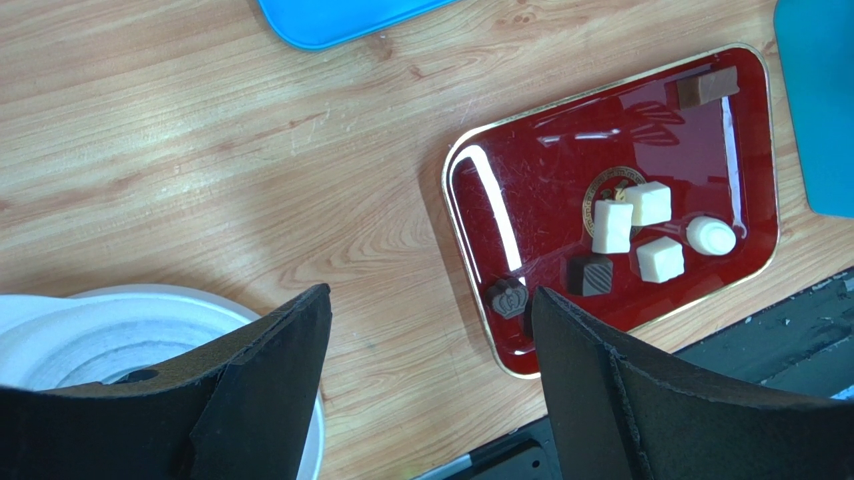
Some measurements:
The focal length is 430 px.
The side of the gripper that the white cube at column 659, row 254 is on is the right.
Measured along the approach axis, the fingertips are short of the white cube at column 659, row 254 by 10.7 centimetres.
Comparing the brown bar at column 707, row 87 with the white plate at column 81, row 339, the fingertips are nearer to the white plate.
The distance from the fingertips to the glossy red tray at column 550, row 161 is 16.8 centimetres.
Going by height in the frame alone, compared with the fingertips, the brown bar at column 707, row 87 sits higher.
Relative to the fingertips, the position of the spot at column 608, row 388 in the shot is lower.
